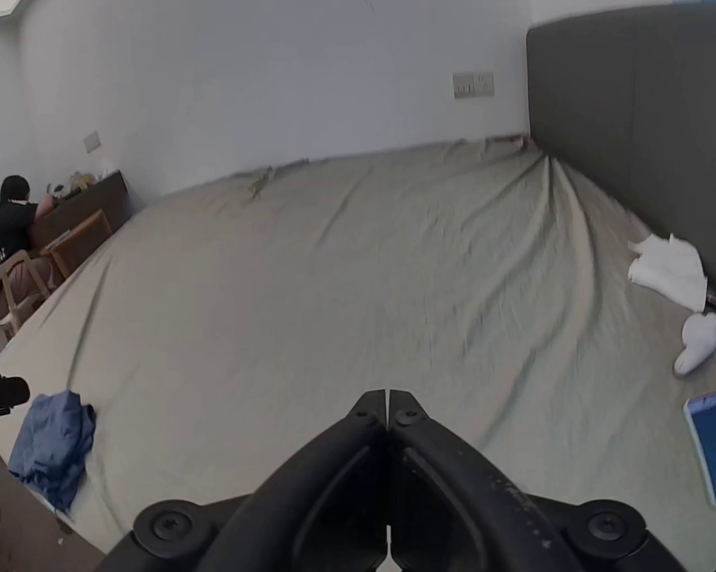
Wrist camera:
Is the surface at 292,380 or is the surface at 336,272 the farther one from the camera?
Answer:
The surface at 336,272
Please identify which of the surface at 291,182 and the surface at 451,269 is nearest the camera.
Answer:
The surface at 451,269
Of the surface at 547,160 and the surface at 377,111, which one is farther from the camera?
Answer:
The surface at 377,111
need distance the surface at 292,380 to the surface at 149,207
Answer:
1.546 m
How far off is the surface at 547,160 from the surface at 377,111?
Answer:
0.732 m
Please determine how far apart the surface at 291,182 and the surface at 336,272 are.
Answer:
0.694 m
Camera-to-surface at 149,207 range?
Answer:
1.450 m
